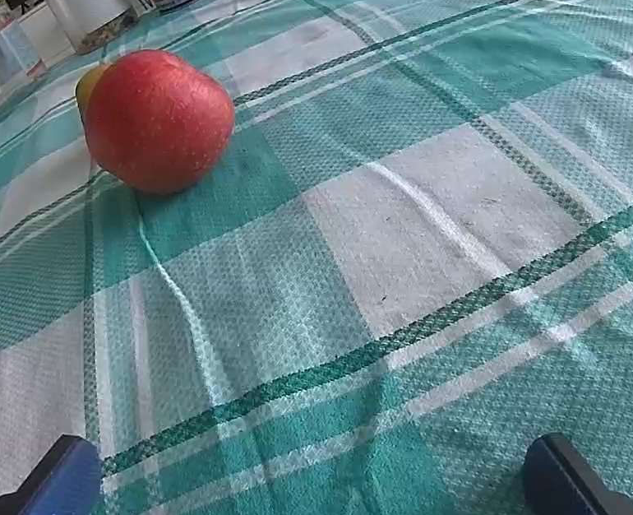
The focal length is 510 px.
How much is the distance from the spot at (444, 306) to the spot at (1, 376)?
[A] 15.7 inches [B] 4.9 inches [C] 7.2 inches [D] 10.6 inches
C
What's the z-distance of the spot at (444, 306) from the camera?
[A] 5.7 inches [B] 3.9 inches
A
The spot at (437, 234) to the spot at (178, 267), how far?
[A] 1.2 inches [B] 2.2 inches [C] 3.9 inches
C
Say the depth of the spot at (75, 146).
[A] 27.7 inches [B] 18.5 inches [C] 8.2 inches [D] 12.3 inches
D
